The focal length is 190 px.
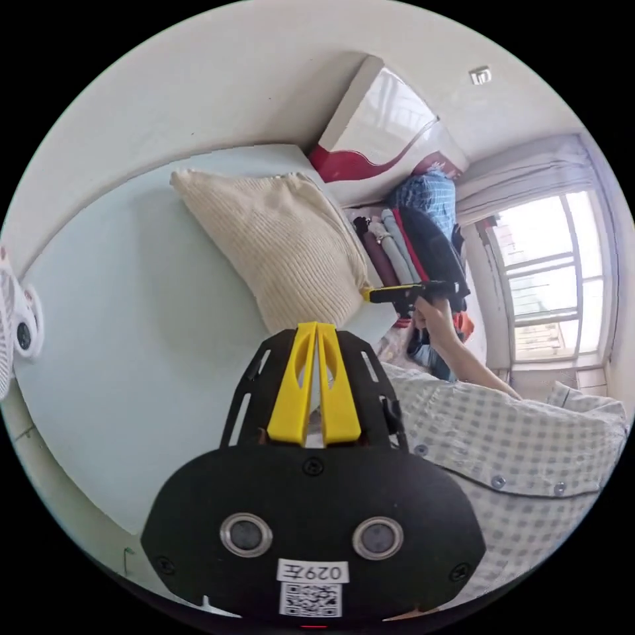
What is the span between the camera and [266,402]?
0.071 m

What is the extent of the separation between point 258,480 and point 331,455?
0.077ft

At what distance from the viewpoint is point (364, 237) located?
0.620 m

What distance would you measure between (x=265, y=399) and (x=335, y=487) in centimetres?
4.4

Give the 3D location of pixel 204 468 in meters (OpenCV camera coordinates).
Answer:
(-0.037, 0.046, 0.042)

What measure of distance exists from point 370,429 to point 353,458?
0.054 ft

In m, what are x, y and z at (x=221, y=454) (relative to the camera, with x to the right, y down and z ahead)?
(-0.032, 0.042, 0.047)

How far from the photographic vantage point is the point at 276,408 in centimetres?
6.9

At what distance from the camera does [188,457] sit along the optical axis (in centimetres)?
20.9

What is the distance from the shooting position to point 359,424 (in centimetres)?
6.4

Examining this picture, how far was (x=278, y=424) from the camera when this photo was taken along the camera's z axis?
0.063 metres

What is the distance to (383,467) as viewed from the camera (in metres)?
0.045

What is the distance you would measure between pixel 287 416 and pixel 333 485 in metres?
0.032

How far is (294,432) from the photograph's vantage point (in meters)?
0.061

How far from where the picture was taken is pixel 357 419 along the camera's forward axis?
0.066m

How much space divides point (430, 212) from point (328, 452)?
1.110 m

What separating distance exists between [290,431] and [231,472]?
1.00 inches

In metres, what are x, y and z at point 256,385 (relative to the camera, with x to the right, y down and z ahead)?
(-0.029, 0.027, 0.077)
